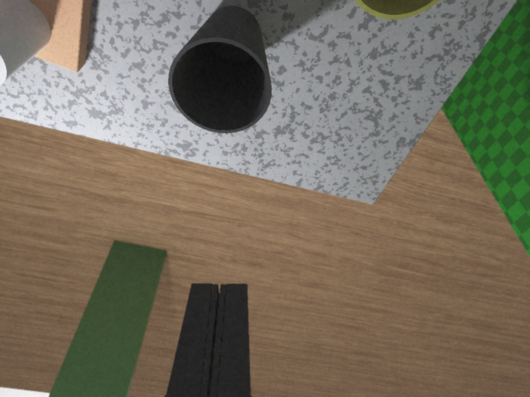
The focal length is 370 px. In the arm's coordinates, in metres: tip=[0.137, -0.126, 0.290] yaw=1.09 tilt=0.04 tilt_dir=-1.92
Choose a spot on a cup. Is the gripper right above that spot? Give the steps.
Cup: pixel (223, 74)
Going straight down, the gripper lands at: (252, 53)
Error right in the image ≈ -0.033 m
Error up in the image ≈ -0.057 m
Image right, in the arm's axes = (cos(yaw), sin(yaw)) = (cos(1.09), sin(1.09)) = (0.462, 0.887)
Image up, in the arm's axes = (-sin(yaw), cos(yaw)) = (-0.887, 0.462)
Move = error right * image right + error up * image up = -0.033 * (0.462, 0.887) + (-0.057) * (-0.887, 0.462) = (0.035, -0.056) m
New position = tip + move = (0.137, -0.126) + (0.035, -0.056) = (0.172, -0.182) m
Length of the move = sqrt(0.035^2 + (-0.056)^2) = 0.066 m
Lined up (within 0.02 m)? 0.066 >= 0.02, so no
